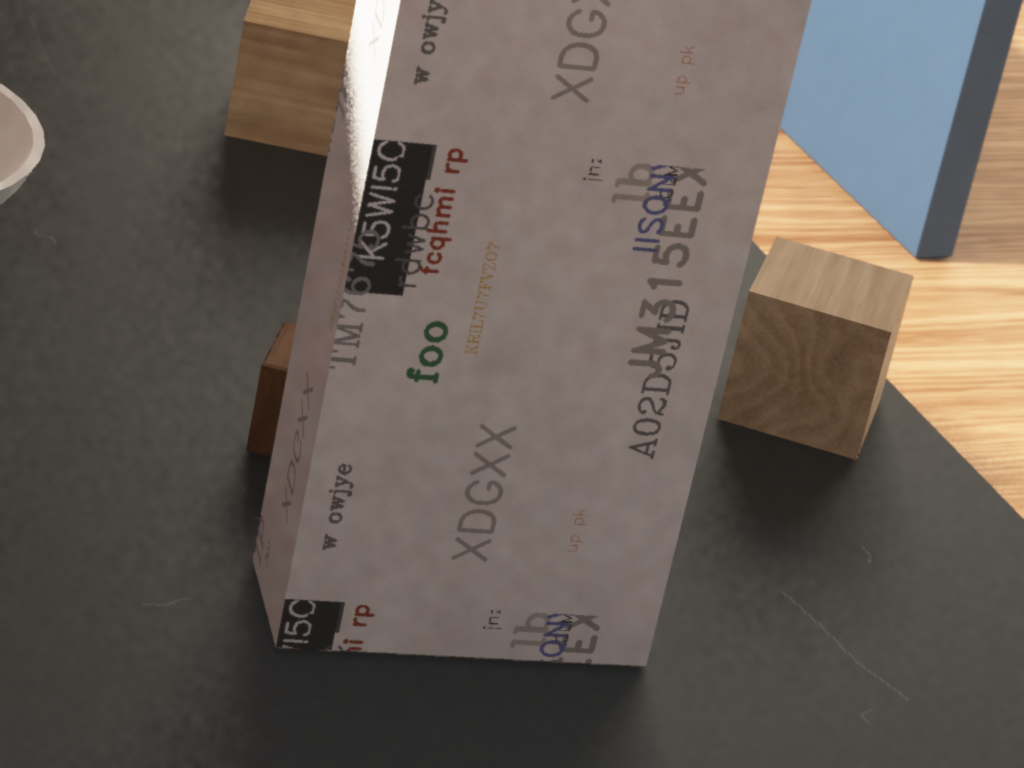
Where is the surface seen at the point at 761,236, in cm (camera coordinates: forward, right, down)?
(271.7, 18.8, -11.1)

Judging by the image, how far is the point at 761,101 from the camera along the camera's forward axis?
2.517ft

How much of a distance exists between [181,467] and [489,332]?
0.407ft

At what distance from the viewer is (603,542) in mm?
815

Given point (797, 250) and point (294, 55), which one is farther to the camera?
point (294, 55)

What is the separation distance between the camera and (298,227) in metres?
1.005

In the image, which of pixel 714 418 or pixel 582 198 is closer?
pixel 582 198

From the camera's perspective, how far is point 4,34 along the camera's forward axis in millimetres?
1084

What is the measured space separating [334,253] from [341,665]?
3.79 inches

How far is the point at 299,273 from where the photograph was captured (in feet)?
3.216

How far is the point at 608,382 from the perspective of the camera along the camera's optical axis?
0.794 meters

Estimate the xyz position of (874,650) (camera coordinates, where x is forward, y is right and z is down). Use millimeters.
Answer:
(862, 87, 64)

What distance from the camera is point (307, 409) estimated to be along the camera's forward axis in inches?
31.34

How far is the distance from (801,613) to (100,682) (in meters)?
0.181

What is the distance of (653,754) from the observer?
31.62 inches

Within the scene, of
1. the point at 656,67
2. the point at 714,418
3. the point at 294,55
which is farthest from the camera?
the point at 294,55

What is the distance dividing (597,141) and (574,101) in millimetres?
11

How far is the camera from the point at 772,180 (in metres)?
2.814

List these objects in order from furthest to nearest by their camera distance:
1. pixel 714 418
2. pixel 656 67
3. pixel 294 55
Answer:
1. pixel 294 55
2. pixel 714 418
3. pixel 656 67

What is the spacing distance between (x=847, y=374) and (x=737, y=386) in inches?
1.17

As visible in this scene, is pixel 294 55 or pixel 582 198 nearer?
pixel 582 198

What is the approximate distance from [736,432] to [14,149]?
0.208 metres

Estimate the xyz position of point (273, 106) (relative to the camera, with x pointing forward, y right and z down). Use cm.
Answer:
(104.5, -6.9, -8.0)
